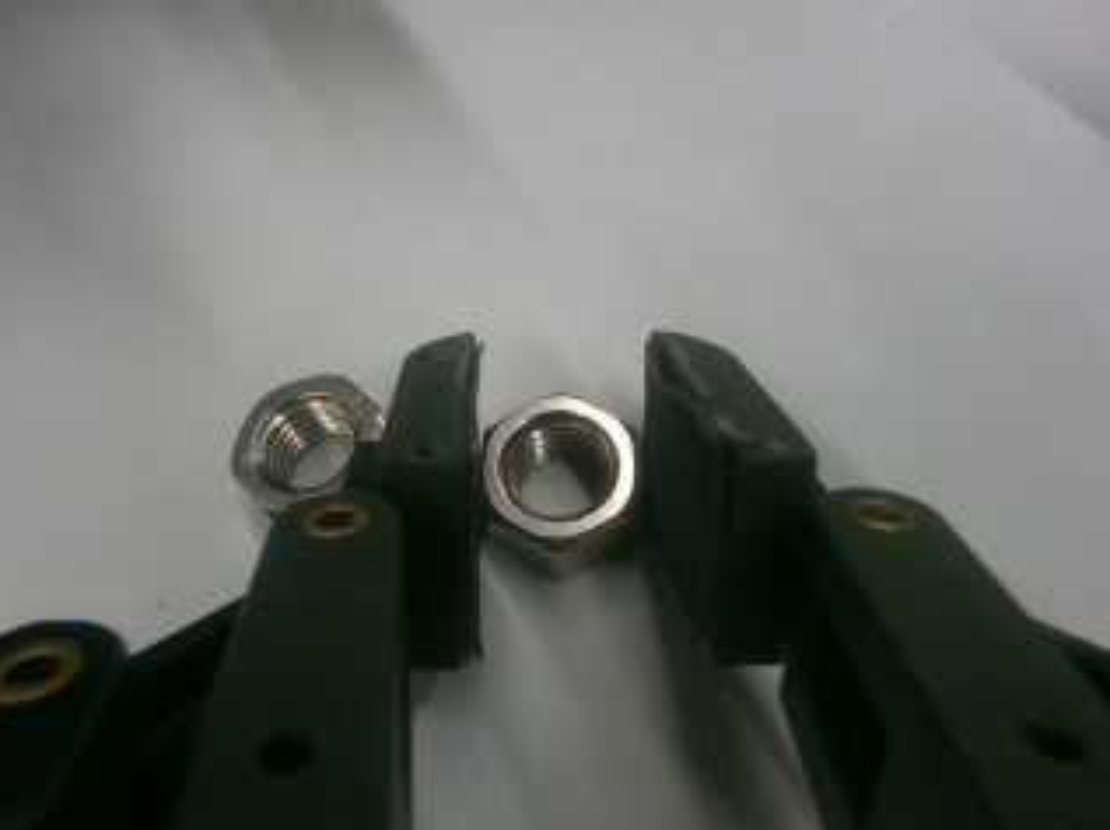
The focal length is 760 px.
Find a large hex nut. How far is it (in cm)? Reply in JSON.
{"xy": [555, 429], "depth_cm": 9.9}
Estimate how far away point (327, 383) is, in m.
0.109
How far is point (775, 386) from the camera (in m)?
0.114
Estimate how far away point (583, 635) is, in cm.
10.1
